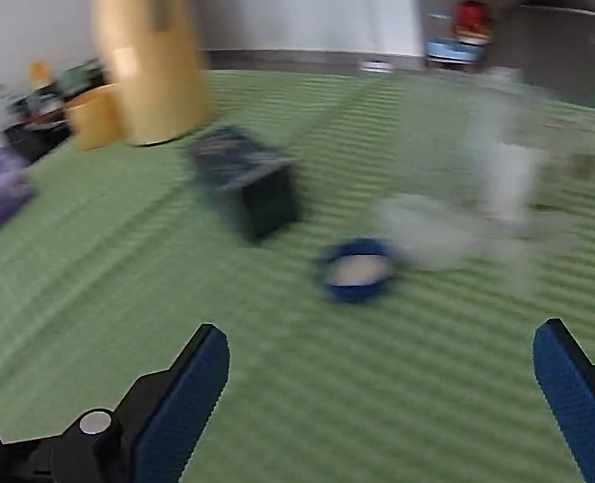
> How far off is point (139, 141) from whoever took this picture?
0.635 m
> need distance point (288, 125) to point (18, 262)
0.377 m
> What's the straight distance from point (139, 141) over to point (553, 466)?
0.631 m
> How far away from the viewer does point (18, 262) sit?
0.464 m
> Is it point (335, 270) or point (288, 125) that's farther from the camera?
point (288, 125)
